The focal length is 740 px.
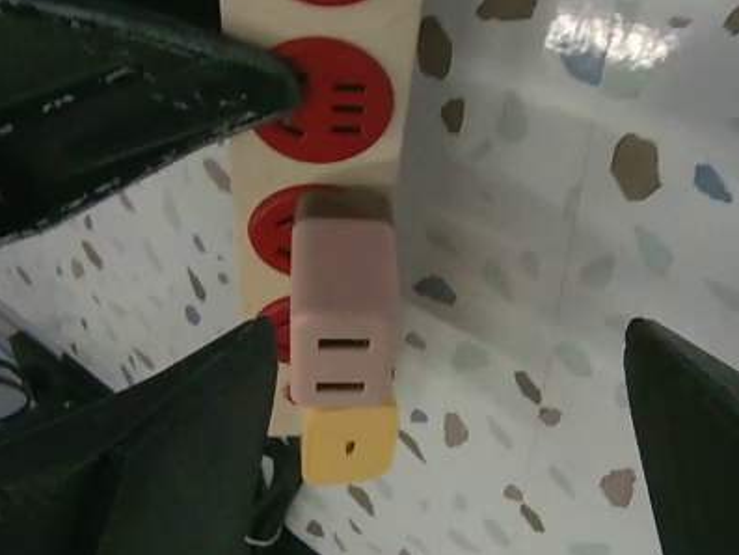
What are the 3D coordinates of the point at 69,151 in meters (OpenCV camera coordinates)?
(-0.069, -0.029, 0.176)

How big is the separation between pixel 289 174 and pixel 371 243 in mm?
30

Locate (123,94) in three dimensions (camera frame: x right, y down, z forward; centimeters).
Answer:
(-5.4, -4.1, 16.7)

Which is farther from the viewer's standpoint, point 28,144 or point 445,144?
point 445,144

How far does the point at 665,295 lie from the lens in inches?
7.90

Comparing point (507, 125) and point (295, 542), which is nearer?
point (507, 125)

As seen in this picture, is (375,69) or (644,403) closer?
(644,403)

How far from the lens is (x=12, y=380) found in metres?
0.68

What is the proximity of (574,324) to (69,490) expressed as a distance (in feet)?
0.59

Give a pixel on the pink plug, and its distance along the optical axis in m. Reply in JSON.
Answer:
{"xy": [343, 313], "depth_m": 0.174}

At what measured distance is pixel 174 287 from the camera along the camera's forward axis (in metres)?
0.41

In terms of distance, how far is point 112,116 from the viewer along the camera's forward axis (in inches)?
6.75

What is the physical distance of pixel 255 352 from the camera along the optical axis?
0.14m

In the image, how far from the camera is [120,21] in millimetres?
155

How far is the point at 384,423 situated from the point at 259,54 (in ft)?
0.34

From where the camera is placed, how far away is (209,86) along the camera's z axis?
0.17 meters

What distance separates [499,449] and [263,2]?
0.627ft

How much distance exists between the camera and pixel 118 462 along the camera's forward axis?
0.09 meters
